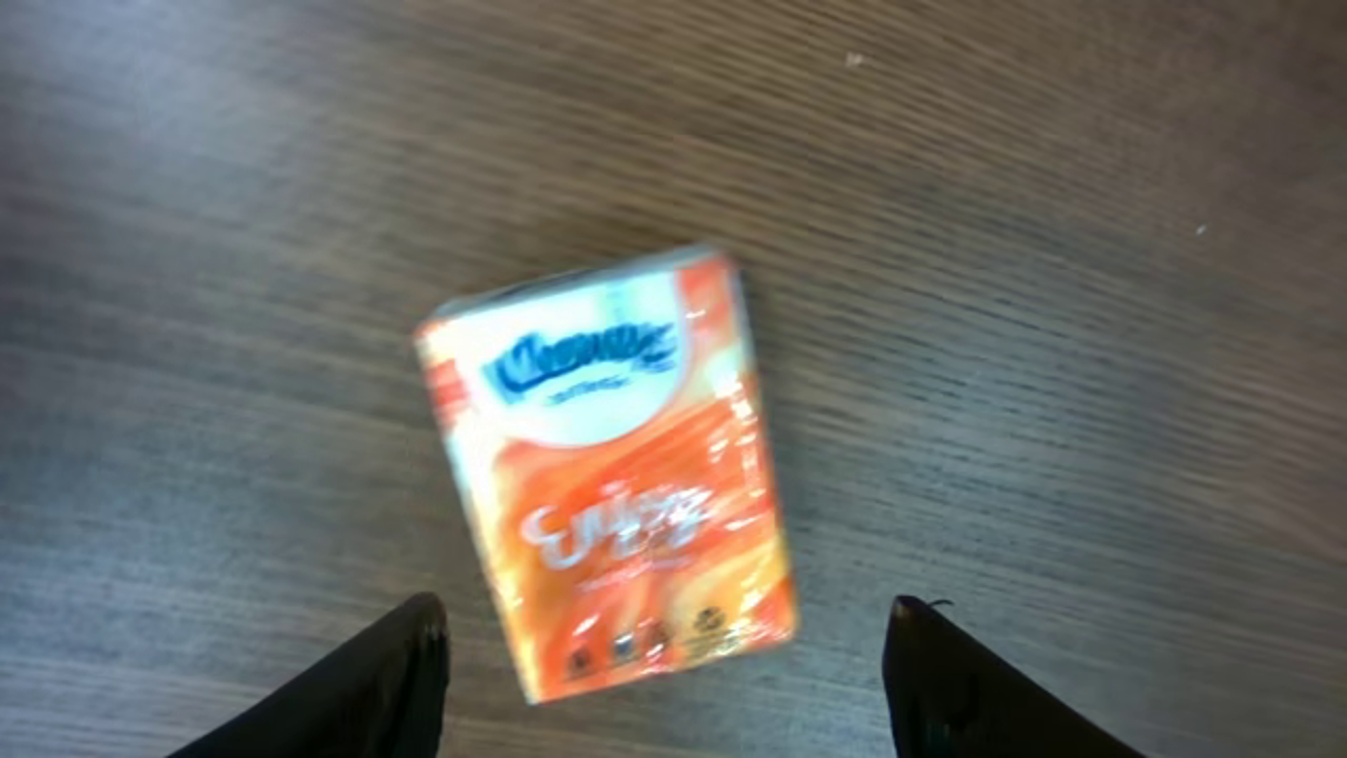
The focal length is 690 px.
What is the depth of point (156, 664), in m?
0.14
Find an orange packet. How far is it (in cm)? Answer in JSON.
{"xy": [592, 377], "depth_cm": 11.2}
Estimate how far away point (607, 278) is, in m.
0.11
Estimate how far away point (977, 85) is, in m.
0.14
